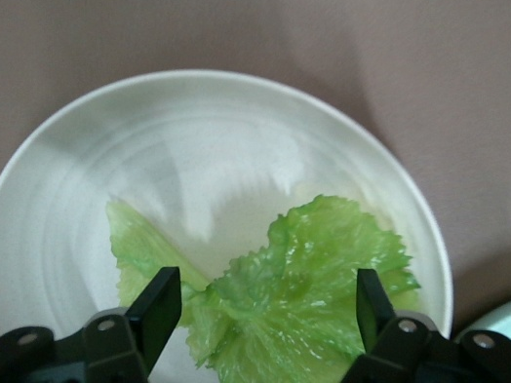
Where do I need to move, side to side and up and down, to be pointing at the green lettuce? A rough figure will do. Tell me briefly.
About 0 cm right and 2 cm down.
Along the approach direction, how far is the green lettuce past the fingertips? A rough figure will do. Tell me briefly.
Approx. 2 cm.
